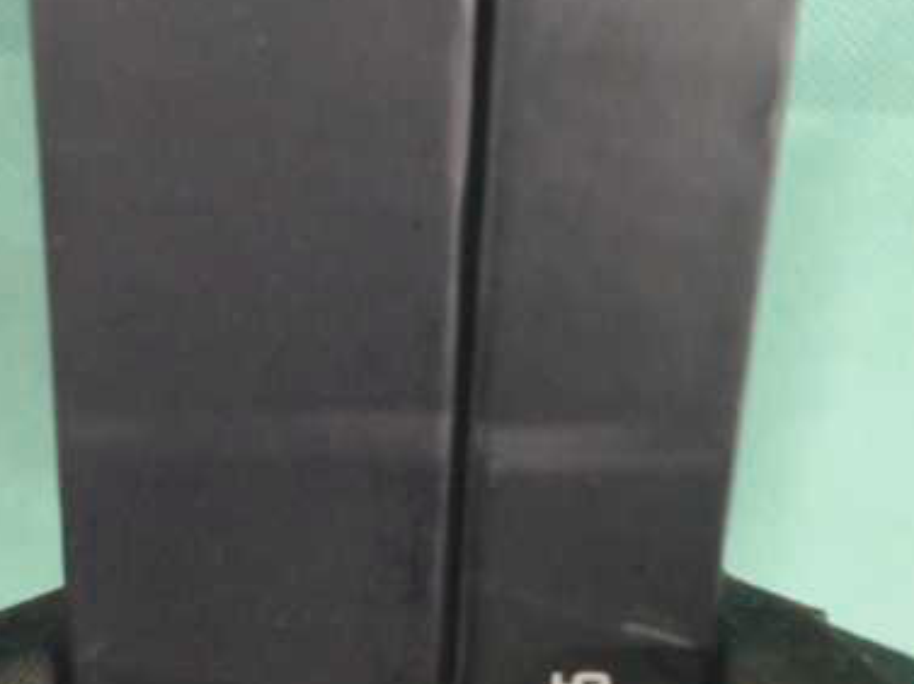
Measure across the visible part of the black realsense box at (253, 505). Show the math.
True size ≈ 2.9 cm
Edges: (64, 505), (447, 505)
Size in the image = 447 - 64 = 383 px
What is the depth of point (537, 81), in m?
0.103
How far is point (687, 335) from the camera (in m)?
0.111
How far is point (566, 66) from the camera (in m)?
0.103
